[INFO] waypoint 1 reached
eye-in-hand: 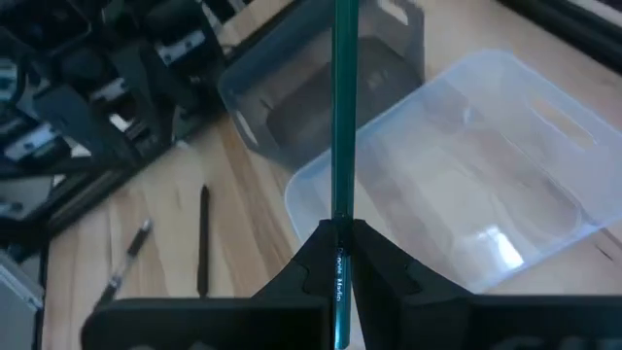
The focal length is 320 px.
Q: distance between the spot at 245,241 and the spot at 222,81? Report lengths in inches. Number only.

7.6

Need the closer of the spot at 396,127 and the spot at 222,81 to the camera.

spot at 396,127

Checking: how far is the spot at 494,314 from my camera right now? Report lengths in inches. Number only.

1.4

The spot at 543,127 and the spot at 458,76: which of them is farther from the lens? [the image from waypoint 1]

spot at 458,76

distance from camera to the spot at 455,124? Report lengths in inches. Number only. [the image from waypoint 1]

11.7

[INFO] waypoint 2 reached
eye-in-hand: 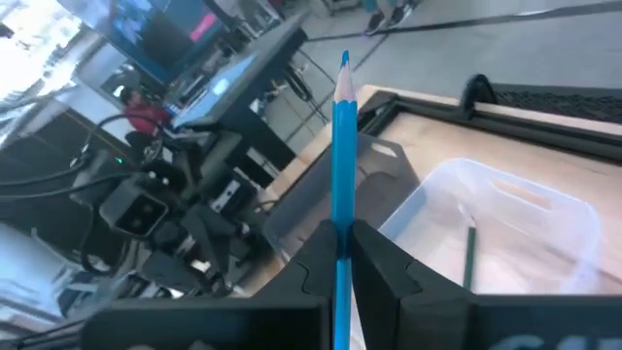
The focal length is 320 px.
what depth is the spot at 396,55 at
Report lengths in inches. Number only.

107.2

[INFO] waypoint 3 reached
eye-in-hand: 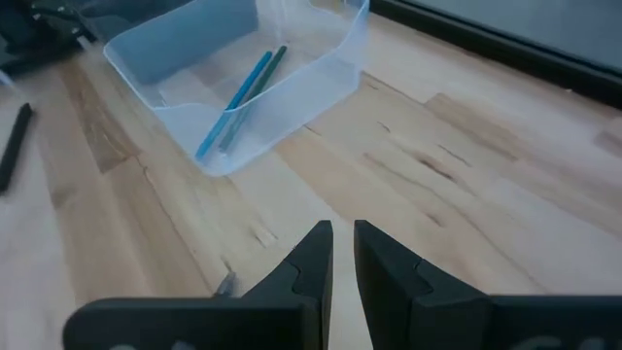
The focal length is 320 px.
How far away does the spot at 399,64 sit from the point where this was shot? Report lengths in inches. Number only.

12.8

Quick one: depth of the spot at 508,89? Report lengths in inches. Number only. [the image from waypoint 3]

11.1

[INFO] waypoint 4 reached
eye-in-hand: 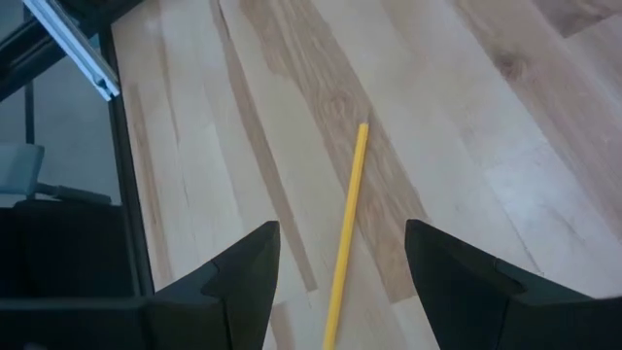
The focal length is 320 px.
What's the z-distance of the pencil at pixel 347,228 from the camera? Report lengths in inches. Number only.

8.8

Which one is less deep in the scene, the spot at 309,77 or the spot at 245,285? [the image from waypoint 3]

spot at 245,285

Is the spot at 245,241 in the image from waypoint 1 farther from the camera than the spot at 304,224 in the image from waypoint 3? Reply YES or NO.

YES

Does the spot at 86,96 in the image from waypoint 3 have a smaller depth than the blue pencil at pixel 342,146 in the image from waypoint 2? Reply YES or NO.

NO

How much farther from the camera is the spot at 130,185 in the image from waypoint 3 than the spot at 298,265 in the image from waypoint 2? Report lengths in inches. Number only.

7.8

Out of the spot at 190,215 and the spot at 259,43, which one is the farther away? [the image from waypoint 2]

spot at 259,43

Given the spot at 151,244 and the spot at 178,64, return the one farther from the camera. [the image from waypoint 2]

spot at 178,64

